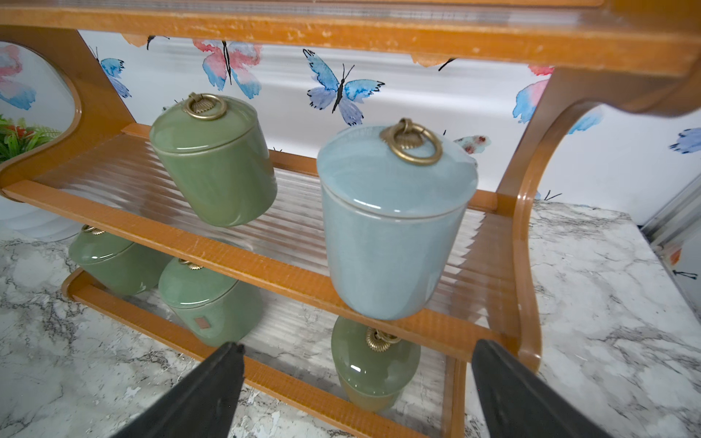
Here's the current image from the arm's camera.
- Is the target, the blue canister at (x=398, y=175), left or right of where the fingers are?
- Right.
- how far is the hand from the sage green canister at (x=208, y=142) at the finger tips
Give it in cm. No need to be exact.
- 15 cm.
- Say the depth of the blue canister at (x=398, y=175). Give it in cm. No need to be exact.
- 11 cm.
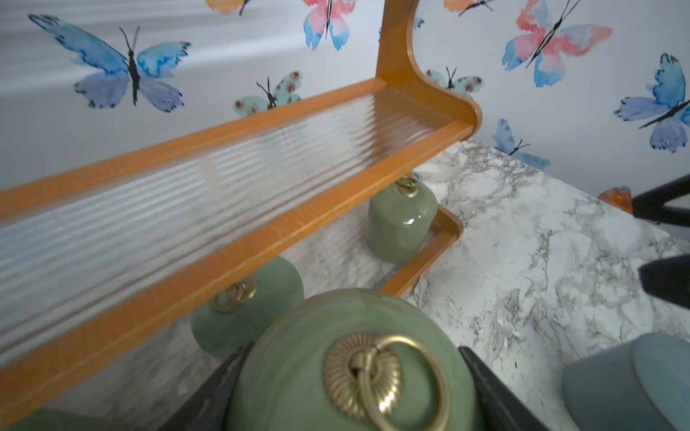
- Is the target, the sage green canister at (x=403, y=207), left or right of where the fingers are?
- Right.
- Say the depth of the sage green canister at (x=403, y=207). Give it in cm. No need to be exact.
- 26 cm.
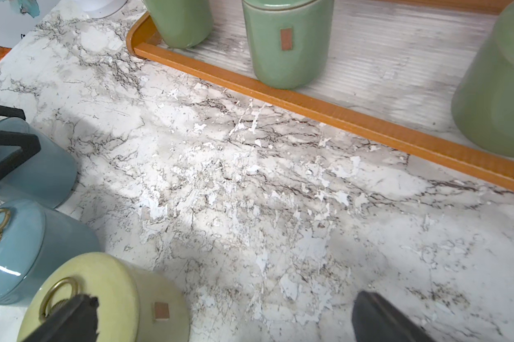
- Is the target, the blue canister at (x=27, y=237), left or right of where the fingers are?
- Left.
- Say the depth of the pale yellow-green canister at (x=141, y=312). Give it in cm. No need to be exact.
- 16 cm.
